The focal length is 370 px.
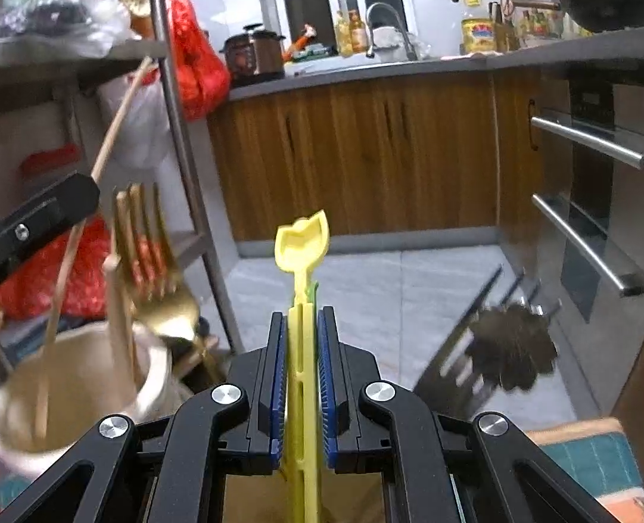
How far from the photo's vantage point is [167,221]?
121.2 centimetres

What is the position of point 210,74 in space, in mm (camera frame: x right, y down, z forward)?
(-414, -690, 1194)

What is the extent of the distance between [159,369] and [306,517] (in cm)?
6.7

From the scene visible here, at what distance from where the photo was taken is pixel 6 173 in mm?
569

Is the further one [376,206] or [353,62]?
[353,62]

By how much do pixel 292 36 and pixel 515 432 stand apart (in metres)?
2.226

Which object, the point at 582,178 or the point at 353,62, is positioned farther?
the point at 353,62

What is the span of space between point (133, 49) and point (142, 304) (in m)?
0.609

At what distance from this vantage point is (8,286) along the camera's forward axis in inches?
16.45

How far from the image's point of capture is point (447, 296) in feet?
4.061

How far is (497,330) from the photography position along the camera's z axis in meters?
0.086

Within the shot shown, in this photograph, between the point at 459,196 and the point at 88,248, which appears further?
the point at 459,196

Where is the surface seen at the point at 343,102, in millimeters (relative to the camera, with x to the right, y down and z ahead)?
(88, -615, 1336)

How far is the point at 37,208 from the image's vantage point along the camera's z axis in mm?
101

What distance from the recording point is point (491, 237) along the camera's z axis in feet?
4.827

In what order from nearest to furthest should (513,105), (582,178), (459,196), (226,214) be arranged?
(582,178), (513,105), (459,196), (226,214)

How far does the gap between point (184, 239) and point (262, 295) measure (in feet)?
2.297

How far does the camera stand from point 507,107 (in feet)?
3.527

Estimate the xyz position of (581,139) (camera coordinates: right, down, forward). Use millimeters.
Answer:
(493, -217, 536)

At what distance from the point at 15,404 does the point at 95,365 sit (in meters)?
0.045

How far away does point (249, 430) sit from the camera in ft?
0.240

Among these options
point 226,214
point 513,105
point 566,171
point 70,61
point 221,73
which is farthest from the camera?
point 226,214

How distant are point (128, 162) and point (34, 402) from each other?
0.985m
